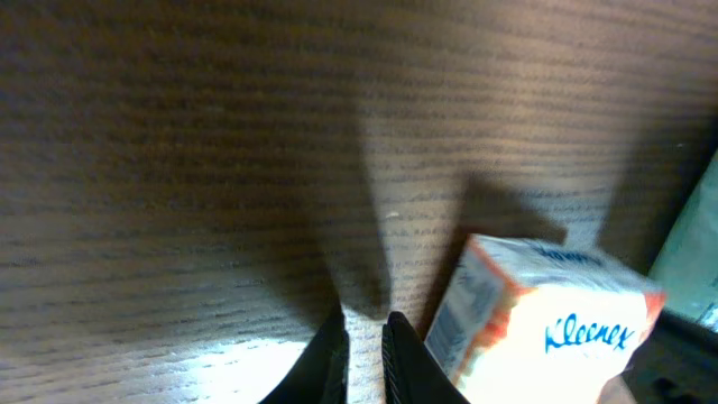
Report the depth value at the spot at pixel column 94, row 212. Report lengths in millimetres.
About 61 millimetres.
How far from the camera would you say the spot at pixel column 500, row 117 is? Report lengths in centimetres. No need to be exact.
About 8 centimetres.
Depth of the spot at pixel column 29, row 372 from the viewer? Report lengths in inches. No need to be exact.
About 3 inches.
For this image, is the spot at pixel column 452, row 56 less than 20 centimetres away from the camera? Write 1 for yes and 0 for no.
1
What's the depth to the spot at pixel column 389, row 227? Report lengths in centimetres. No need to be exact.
About 9 centimetres.
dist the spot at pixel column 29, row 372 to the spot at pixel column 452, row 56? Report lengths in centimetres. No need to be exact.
About 10 centimetres.
